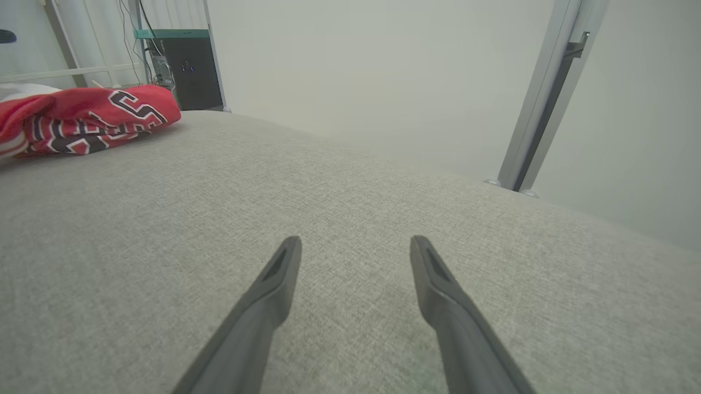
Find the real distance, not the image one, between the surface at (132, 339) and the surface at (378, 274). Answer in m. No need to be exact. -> Around 0.10 m.
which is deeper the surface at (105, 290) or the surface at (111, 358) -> My answer is the surface at (105, 290).
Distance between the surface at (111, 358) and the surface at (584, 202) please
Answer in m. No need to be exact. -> Approximately 0.64 m.
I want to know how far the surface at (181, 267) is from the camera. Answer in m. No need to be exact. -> 0.13 m or so.
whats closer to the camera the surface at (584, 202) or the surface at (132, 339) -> The surface at (132, 339) is closest.
